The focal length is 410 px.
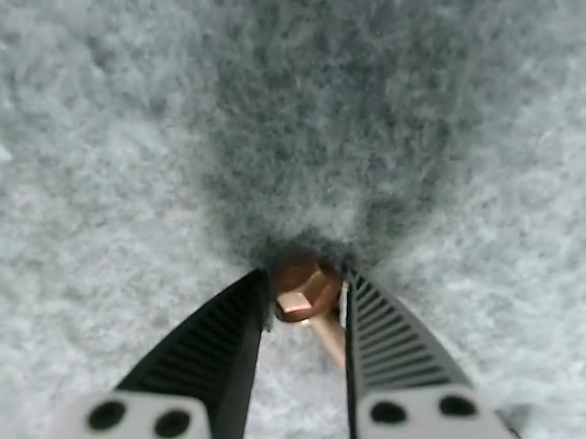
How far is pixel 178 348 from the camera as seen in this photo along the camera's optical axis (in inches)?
3.65

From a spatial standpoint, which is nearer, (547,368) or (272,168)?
(272,168)

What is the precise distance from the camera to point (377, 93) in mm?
104

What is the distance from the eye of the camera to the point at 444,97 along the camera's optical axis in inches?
4.17

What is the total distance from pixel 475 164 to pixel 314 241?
0.049m

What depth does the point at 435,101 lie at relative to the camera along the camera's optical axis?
0.106m

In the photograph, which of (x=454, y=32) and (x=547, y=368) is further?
(x=547, y=368)

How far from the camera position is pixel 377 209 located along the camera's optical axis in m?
0.116

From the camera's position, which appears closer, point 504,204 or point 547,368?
point 504,204

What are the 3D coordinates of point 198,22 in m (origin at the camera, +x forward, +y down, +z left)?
(0.095, -0.045, 0.022)

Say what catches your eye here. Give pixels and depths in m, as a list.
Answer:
- copper bolt (303, 290): 0.115 m

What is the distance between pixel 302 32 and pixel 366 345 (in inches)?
2.91

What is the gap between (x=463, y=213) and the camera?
11.9 cm

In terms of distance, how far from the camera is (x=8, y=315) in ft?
0.400

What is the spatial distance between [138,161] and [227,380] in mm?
59

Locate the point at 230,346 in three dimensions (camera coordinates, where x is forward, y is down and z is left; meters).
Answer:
(0.097, 0.030, 0.015)

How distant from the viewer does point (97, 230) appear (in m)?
0.113

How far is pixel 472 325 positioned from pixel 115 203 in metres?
0.114
